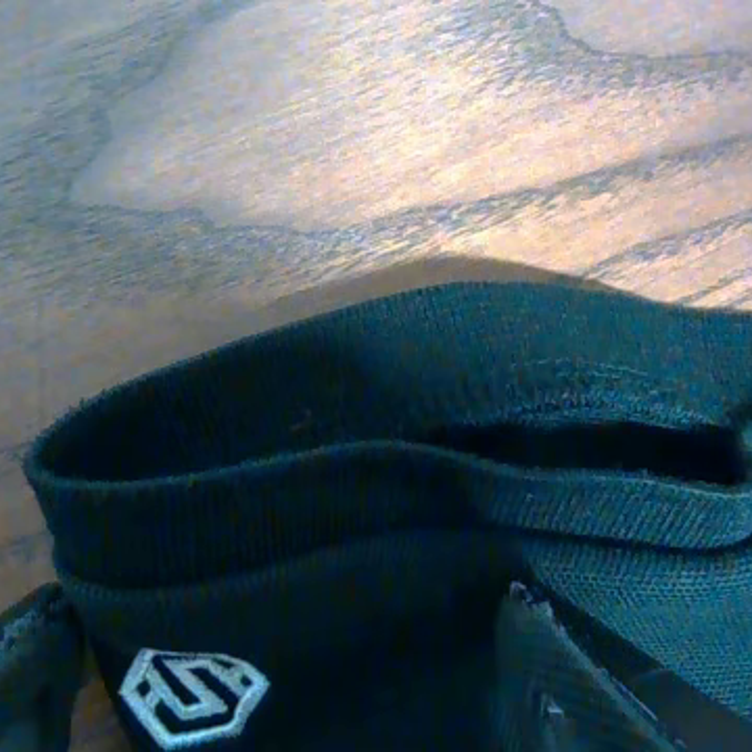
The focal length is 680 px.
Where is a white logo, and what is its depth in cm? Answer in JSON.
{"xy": [193, 692], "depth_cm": 9.0}
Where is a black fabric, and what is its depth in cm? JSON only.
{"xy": [462, 439], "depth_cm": 10.4}
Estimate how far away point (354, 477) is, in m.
0.09
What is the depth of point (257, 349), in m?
0.10
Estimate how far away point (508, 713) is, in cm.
9.4
